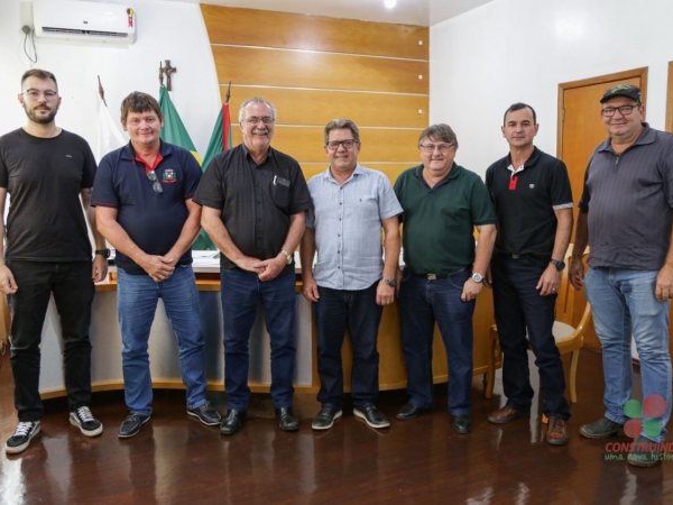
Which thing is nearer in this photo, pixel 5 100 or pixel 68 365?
pixel 68 365

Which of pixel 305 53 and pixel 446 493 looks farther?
pixel 305 53

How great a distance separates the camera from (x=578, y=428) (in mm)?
2760

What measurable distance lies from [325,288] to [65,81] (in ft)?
10.4

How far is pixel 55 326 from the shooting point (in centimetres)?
290

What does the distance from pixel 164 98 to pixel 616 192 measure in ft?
11.6

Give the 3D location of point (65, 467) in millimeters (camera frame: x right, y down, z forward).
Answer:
(-1146, 908, 2408)

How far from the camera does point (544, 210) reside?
2.54 meters

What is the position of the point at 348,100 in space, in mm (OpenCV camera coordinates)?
(110, -1425, 5340)

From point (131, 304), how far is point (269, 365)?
0.80 metres

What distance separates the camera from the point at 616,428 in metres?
2.64

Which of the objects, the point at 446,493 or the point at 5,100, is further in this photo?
the point at 5,100

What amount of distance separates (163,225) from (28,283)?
635 millimetres

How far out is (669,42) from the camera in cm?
341

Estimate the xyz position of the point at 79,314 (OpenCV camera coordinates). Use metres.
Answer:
(-1.21, 0.29, 2.67)

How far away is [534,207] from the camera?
2543 millimetres

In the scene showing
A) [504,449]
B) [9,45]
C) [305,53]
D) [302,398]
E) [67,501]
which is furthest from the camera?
[305,53]

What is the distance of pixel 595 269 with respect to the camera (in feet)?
8.34

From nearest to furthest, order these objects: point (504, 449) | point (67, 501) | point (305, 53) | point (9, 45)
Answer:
point (67, 501)
point (504, 449)
point (9, 45)
point (305, 53)

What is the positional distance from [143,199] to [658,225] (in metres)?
2.19

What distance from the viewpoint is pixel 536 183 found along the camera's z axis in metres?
2.53

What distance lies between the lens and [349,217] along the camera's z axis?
8.50ft

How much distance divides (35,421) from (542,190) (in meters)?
2.56
